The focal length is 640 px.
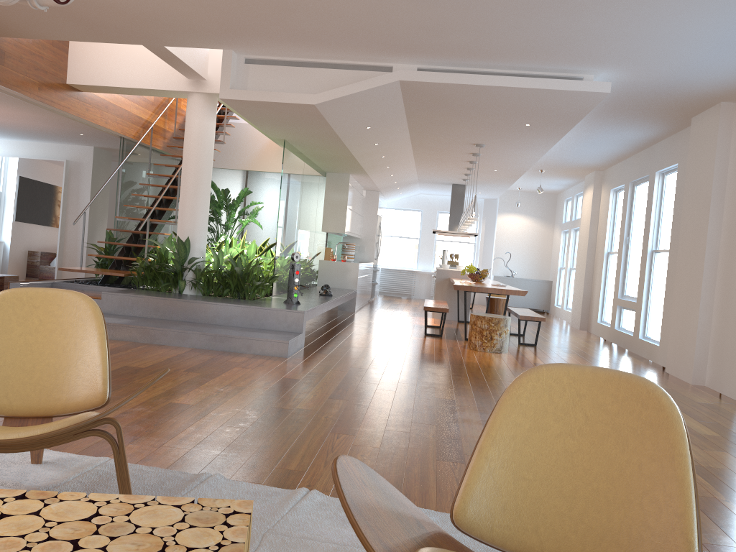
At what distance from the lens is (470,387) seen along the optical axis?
16.5ft

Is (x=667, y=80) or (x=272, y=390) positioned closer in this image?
(x=272, y=390)

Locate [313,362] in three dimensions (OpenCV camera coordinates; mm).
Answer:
(-473, 755, 5554)

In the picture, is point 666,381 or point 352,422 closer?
point 352,422

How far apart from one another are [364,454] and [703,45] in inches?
152

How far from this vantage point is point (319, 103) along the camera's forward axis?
5.67m

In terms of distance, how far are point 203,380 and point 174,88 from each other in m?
3.84

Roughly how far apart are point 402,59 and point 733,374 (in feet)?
13.1

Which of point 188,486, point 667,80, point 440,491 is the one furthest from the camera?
point 667,80

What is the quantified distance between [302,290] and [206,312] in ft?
9.64

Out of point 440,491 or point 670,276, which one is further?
point 670,276

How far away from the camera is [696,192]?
644 centimetres

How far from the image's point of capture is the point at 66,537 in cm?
97

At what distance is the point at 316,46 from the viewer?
5427mm

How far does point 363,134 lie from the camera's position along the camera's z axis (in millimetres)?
7380

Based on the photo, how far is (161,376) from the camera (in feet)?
6.98

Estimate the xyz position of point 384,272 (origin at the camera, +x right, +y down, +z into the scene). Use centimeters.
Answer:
(39, -10, 1550)

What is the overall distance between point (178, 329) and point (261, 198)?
5880 millimetres

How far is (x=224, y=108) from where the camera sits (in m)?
10.5

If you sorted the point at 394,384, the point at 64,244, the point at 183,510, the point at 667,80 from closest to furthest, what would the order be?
the point at 183,510, the point at 394,384, the point at 667,80, the point at 64,244

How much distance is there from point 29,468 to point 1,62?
4908mm

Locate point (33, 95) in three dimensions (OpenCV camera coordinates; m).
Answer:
(-3.43, -1.85, 6.53)

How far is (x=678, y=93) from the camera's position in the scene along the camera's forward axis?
5.87 metres
